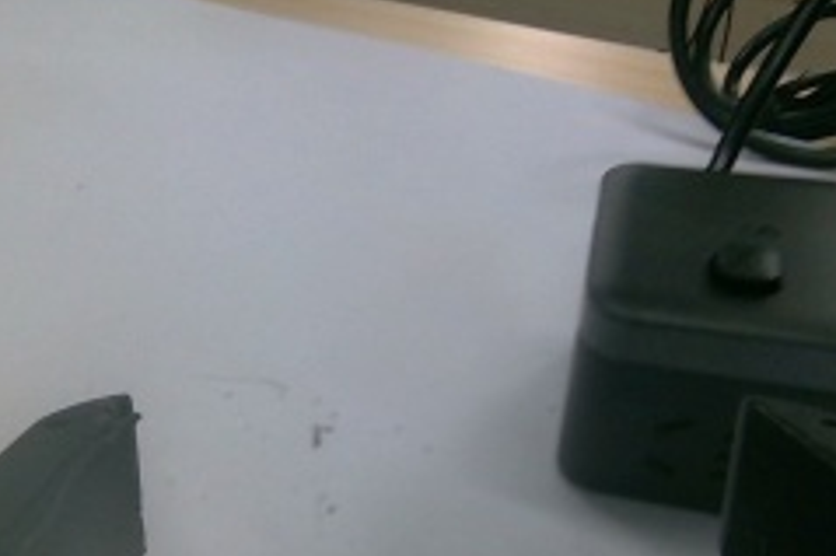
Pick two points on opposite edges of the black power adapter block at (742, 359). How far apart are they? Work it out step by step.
Real size ≈ 7.4 cm
Endpoints: (719, 504), (771, 179)
Apparent size = √((771 − 719)² + (504 − 179)²) = 329 px
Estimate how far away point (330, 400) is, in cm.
21.2
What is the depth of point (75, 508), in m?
0.08
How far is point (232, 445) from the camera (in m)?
0.20
